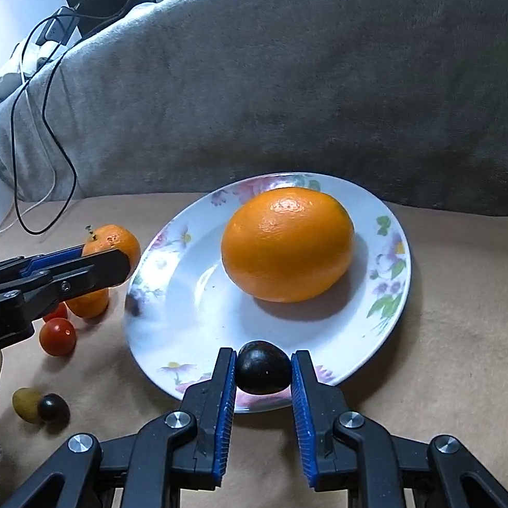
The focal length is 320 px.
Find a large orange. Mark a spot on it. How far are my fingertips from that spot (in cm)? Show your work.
Where the fingertips would meet: pixel (262, 366), depth: about 12.9 cm
Large orange: pixel (288, 244), depth: about 15.6 cm
Forward = object depth - fingertip depth = 15.6 - 12.9 = 2.7 cm
Right of the fingertips: about 1.3 cm
Down from the fingertips: about -5.3 cm
Distance = sqrt(forward^2 + right^2 + down^2) = sqrt(2.7^2 + 1.3^2 + (-5.3)^2) = 6.1 cm
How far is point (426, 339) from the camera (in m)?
0.16
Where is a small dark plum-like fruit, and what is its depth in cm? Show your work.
Location: (263, 367)
Edge pixels: (263, 340), (263, 395)
Apparent size = 395 - 340 = 55 px
True size: about 2.1 cm
Distance from the camera = focal length * true size / apparent size = 320 * 2.1 / 55 = 12.2 cm
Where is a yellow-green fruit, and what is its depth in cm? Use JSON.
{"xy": [25, 403], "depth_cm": 17.3}
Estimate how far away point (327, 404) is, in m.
0.09
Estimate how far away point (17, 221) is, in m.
0.43
